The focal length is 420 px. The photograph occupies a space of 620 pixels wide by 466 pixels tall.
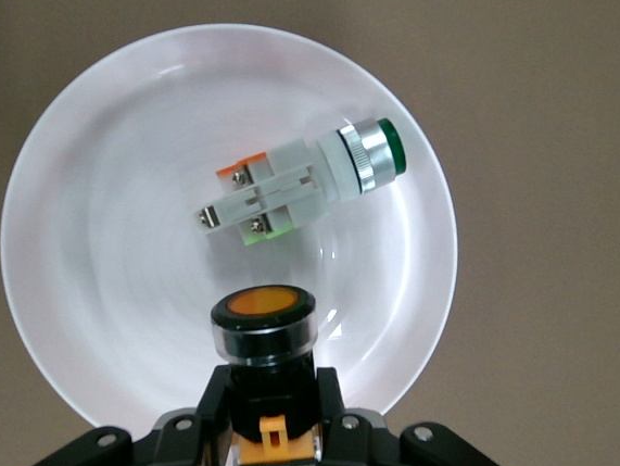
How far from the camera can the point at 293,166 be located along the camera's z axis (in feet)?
0.486

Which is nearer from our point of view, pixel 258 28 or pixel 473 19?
pixel 258 28

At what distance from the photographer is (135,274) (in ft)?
0.605

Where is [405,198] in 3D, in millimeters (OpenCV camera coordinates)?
(41, -15, 180)

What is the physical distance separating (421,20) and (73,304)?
0.194 m

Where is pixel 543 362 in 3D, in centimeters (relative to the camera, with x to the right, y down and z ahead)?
(11.3, 6.2, 20.2)

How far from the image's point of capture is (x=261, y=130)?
17.8cm

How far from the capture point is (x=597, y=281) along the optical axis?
19.8cm

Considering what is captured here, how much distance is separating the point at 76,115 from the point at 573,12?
0.695ft

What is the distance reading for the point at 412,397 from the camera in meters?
0.201

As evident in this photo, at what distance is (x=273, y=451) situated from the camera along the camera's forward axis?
13.2cm

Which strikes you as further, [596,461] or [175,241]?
[596,461]

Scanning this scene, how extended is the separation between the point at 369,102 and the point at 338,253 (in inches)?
2.56

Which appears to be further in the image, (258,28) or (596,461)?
(596,461)

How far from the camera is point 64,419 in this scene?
19.3 cm

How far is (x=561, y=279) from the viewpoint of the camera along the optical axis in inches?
7.76

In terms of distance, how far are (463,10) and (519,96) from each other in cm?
4.4

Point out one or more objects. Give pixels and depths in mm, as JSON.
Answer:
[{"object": "pale pink plate", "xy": [96, 247], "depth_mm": 181}, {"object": "green button", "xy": [301, 181], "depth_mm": 150}]
